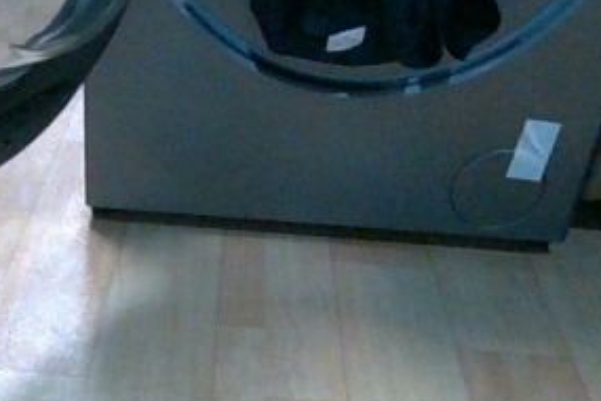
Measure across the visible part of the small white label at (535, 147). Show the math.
Real size ~ 7.7 cm
Edges: (523, 181), (544, 123)
Apparent size = sqrt((544 - 523)**2 + (181 - 123)**2) = 62 px
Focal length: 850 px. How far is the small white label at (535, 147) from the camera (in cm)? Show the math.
Depth = focal length * real size / apparent size = 850 * 7.7 / 62 = 105.6 cm
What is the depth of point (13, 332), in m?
0.920
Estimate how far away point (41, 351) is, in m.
0.897
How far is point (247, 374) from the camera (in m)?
0.881
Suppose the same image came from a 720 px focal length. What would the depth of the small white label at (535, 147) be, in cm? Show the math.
Depth = focal length * real size / apparent size = 720 * 7.7 / 62 = 89.4 cm
